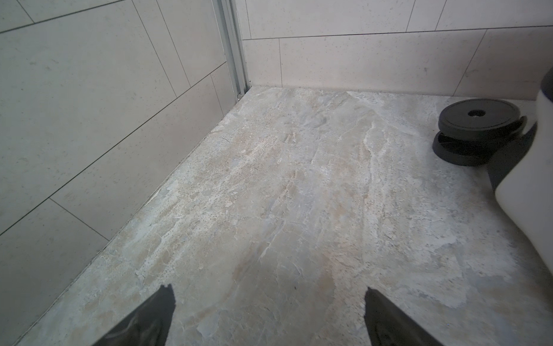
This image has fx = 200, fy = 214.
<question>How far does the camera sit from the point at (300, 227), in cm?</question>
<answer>20.2 centimetres</answer>
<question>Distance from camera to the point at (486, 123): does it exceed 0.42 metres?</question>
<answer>no</answer>
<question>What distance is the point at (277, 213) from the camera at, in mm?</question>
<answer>217 millimetres</answer>
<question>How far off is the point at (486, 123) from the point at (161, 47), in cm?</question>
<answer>40.6 centimetres</answer>
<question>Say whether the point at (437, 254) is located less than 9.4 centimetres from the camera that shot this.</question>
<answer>no</answer>
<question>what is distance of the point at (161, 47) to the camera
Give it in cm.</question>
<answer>28.7 centimetres</answer>
